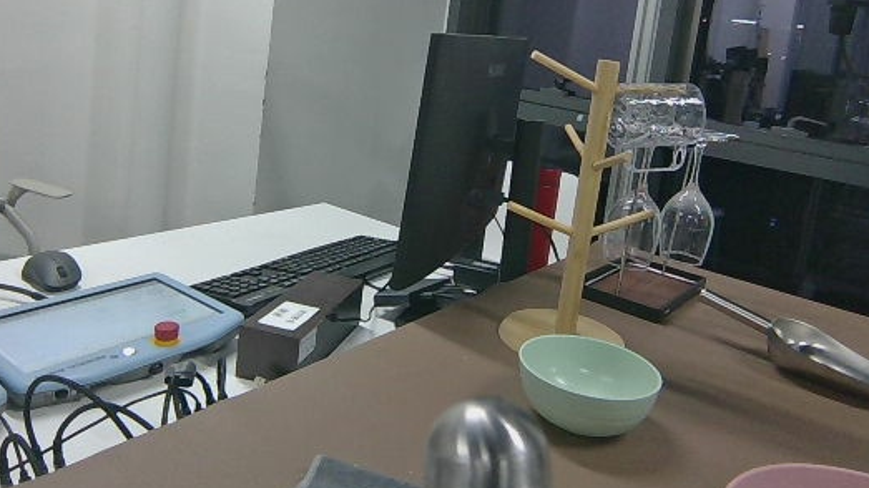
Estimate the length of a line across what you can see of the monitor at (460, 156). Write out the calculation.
Real span ≈ 32.2 cm
Edge pixels: (442, 265), (481, 36)
Apparent span = √((481 − 442)² + (265 − 36)²) = 232 px
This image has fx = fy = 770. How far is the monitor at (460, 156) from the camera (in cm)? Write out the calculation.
Distance = focal length × real span ÷ apparent span = 770 × 32.2 ÷ 232 = 106.9 cm
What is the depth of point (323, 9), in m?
2.571
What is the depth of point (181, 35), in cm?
255.5
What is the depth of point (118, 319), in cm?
99.6
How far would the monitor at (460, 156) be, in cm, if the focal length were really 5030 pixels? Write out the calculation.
Distance = focal length × real span ÷ apparent span = 5030 × 32.2 ÷ 232 = 698.1 cm
